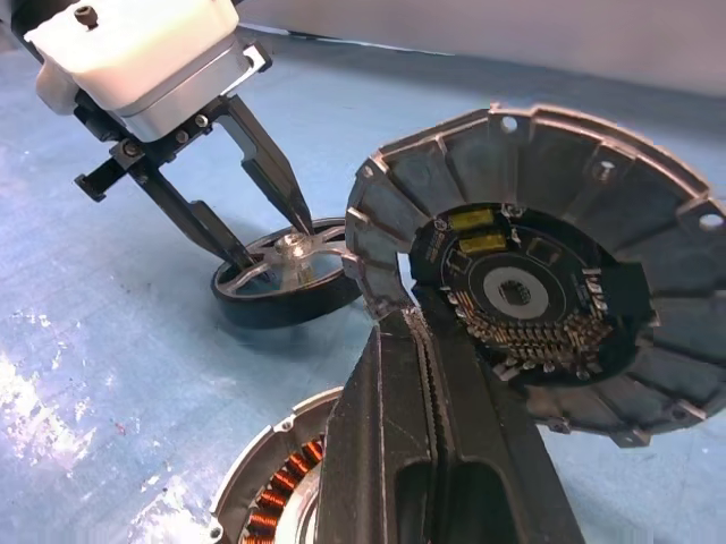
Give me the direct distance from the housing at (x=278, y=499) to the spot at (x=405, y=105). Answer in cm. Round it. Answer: 40
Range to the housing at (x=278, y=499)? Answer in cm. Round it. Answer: 13
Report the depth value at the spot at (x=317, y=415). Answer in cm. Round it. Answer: 14
